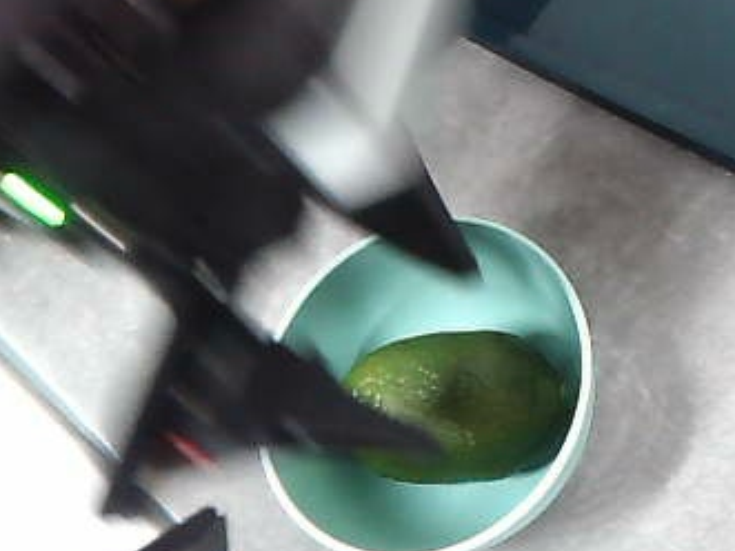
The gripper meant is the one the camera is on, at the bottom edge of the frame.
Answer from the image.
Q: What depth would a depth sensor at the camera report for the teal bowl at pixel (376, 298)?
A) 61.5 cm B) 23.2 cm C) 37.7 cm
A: C)
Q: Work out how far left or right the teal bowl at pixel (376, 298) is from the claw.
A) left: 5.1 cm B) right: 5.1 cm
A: A)
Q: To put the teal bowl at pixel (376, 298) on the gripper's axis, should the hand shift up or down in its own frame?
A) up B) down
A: B)
